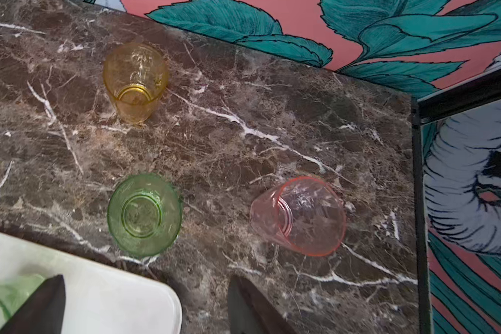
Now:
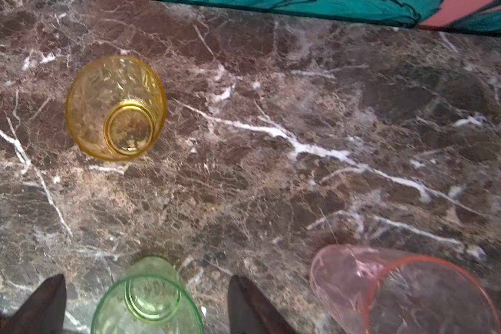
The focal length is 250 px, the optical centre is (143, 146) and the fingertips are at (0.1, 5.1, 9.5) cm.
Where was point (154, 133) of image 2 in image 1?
[151, 108]
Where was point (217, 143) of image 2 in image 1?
[193, 121]
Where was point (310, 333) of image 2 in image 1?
[248, 253]
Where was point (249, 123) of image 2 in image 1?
[216, 110]
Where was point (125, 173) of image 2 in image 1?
[127, 133]
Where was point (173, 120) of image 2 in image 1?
[165, 102]
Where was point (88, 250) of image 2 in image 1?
[94, 185]
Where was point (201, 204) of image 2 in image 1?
[180, 160]
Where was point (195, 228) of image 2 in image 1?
[174, 176]
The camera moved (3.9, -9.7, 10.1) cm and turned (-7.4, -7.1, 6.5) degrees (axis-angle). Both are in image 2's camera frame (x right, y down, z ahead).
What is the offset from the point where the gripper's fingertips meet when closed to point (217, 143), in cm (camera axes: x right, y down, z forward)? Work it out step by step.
In image 1: (193, 121)
Lens distortion: small
Without the rotation = (193, 121) rotated by (7.4, 7.1, -6.5) degrees = (223, 79)
Shift in y = 79 - 143 = -64 px
Pixels from centre = 79 - 146 = -67 px
Depth = (focal length * move down - pixels from centre * move ahead) / shift = (250 * (-9.7) - (-67) * 10.1) / (-64) = (-2425 - (-676.7)) / (-64) = -1748.3 / (-64) = 27.3 cm
Right of the camera = (x - centre x) * depth / focal length = (217 - 143) * 27.3 / 250 = 8.1 cm
Down from the camera = (y - centre y) * depth / focal length = (143 - 146) * 27.3 / 250 = -0.3 cm
Offset = (right, down, depth) - fingertips = (8.1, -0.3, 27.3) - (0.1, 5.1, 9.5) = (8.0, -5.4, 17.8) cm
Would closing now pinch that exact spot? no
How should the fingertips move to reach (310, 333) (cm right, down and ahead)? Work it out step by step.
In image 1: (248, 253)
Lens distortion: small
Without the rotation = (248, 253) rotated by (7.4, 7.1, -6.5) degrees = (291, 208)
Shift in y = 208 - 333 = -125 px
Pixels from centre = 208 - 146 = 62 px
Depth = (focal length * move down - pixels from centre * move ahead) / shift = (250 * (-9.7) - 62 * 10.1) / (-125) = (-2425 - 626.2) / (-125) = -3051.2 / (-125) = 24.4 cm
Right of the camera ≈ 16.3 cm
Down from the camera ≈ 17.0 cm
Offset = (right, down, depth) - fingertips = (16.3, 17.0, 24.4) - (0.1, 5.1, 9.5) = (16.2, 11.9, 14.9) cm
Would closing now pinch that exact spot? no
